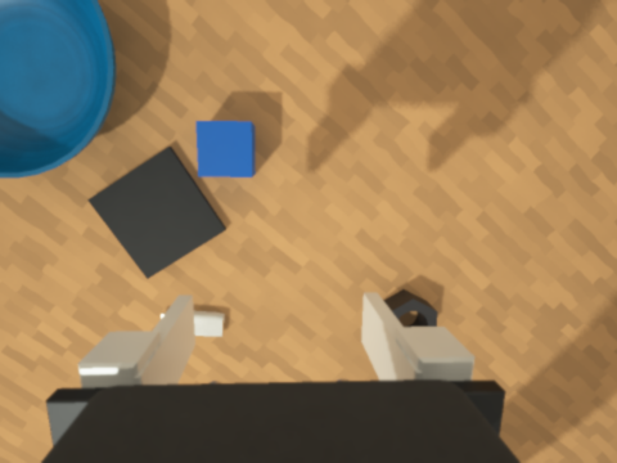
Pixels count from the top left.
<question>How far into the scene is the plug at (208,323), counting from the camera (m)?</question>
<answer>0.265 metres</answer>
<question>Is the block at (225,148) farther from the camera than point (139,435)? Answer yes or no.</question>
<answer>yes</answer>
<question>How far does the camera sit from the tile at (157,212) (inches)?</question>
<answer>9.7 inches</answer>
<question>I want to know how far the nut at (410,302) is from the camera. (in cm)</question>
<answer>26.4 centimetres</answer>
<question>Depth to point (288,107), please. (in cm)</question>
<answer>24.5 centimetres</answer>
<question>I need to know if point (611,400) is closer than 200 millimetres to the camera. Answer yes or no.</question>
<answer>no</answer>
